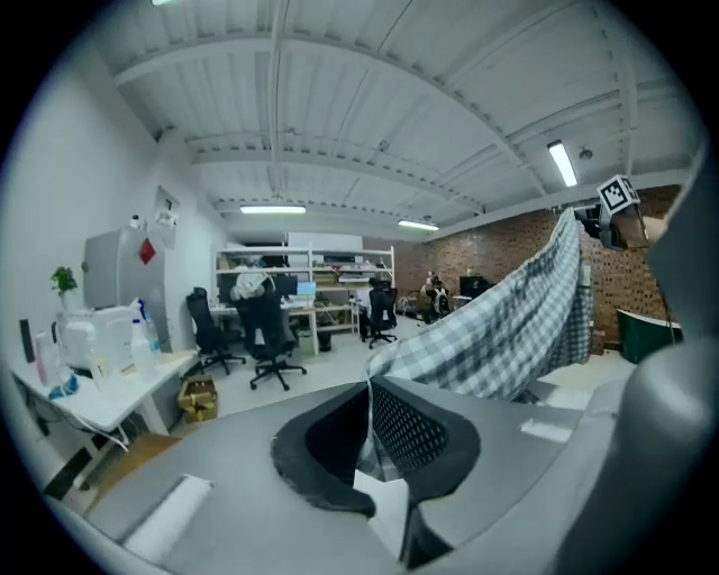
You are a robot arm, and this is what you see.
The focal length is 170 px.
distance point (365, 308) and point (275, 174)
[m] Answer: 2.61
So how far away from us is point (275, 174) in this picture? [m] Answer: 1.94
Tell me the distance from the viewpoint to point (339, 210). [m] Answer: 3.56
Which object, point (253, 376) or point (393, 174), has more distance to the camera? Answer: point (393, 174)
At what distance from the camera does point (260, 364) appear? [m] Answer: 1.84
